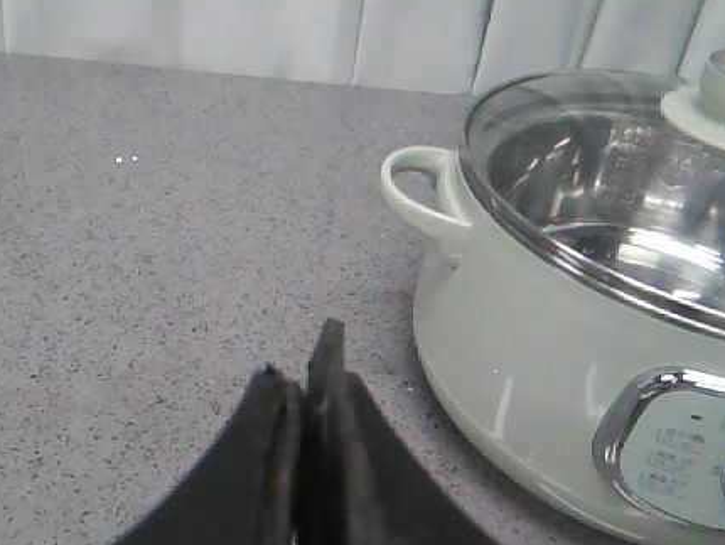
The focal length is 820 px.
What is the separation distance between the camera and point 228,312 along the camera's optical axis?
1.580 ft

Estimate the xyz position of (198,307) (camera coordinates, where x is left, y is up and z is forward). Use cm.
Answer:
(9.6, -2.1, 48.1)

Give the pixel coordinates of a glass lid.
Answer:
(653, 213)

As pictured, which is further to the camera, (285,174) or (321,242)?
(285,174)

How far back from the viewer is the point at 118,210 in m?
0.551

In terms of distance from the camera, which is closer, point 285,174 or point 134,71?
point 285,174

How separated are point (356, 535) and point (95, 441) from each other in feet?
1.135

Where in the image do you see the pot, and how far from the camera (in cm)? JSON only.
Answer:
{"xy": [565, 346], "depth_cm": 33.5}

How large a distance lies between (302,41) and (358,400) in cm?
67.5

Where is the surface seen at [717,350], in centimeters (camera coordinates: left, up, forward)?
(-12.6, -2.7, 30.6)

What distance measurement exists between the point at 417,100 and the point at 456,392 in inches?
16.83

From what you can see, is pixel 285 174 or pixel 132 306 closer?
pixel 132 306

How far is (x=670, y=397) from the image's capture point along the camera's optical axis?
314 millimetres

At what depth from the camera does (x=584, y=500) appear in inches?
14.17

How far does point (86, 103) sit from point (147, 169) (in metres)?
0.118

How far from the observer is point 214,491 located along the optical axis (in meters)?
0.080

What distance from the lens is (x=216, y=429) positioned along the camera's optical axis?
409 millimetres

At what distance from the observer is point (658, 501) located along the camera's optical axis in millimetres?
337

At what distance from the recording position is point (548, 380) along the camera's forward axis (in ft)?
1.133
